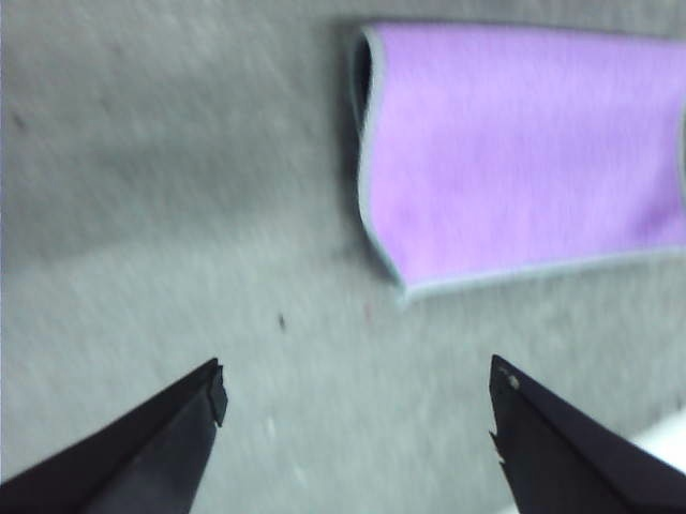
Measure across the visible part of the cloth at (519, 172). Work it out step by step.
True size ≈ 12.5 cm
Edge pixels: (519, 27), (519, 270)
Size in pixels = 270 − 27 = 243 px
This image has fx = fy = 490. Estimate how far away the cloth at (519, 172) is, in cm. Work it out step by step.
Depth = focal length × true size / size in pixels = 490 × 12.5 / 243 = 25.2 cm
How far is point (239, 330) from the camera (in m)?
0.216
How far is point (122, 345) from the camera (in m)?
0.196
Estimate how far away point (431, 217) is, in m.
0.236
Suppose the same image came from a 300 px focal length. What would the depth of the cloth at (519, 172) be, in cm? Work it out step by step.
Depth = focal length × true size / size in pixels = 300 × 12.5 / 243 = 15.4 cm
